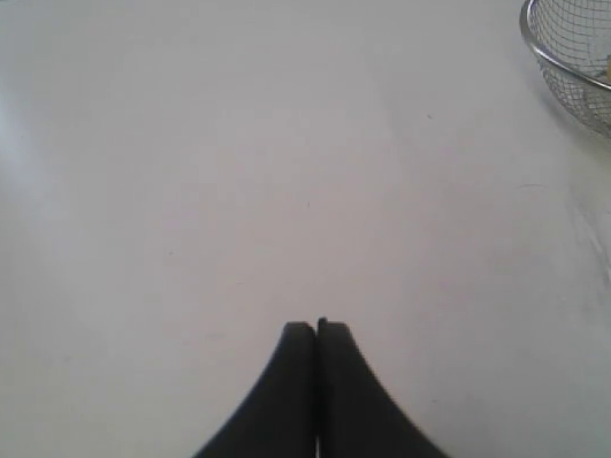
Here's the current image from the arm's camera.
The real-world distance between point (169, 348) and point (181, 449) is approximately 2.1 in.
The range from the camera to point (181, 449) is 9.4 in.
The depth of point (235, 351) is 10.7 in.
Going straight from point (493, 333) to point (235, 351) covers 4.8 in.
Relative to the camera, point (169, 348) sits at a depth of 10.9 in.
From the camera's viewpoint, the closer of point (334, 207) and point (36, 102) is point (334, 207).
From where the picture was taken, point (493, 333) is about 10.5 in away.
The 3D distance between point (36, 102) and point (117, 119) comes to 3.4 in.
